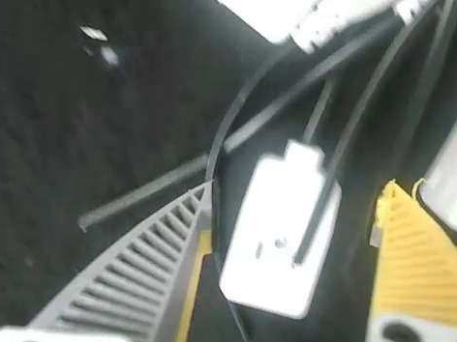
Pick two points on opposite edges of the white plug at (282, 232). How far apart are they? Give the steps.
Physical span ≈ 5.4 cm
Edge pixels: (260, 308), (309, 147)
Apparent span = √((309 − 260)² + (308 − 147)²) = 168 px
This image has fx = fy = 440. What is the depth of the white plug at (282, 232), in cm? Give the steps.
Depth = focal length × physical span / apparent span = 440 × 5.4 / 168 = 14.1 cm
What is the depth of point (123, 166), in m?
0.159
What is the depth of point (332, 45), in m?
0.138
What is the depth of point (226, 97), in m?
0.149
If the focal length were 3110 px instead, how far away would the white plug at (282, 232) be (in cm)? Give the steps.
Depth = focal length × physical span / apparent span = 3110 × 5.4 / 168 = 100.0 cm
